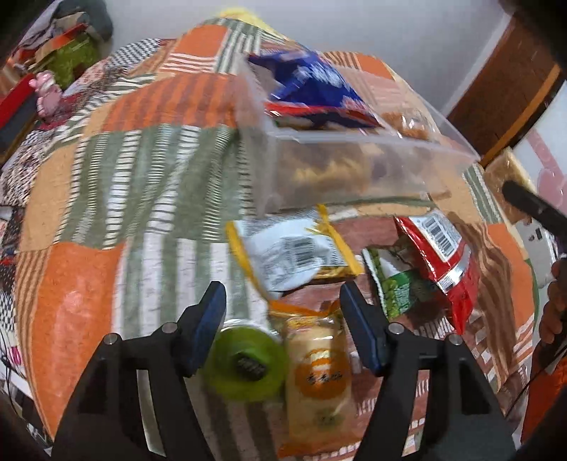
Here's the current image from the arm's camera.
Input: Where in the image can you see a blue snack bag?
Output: (x=312, y=89)
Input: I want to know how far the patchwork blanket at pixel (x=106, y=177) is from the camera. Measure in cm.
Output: 15.0
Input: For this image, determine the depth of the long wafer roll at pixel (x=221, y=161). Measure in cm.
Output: Not in frame.
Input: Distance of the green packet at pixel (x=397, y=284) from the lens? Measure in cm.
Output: 12.8
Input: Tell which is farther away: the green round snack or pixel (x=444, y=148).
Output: pixel (x=444, y=148)
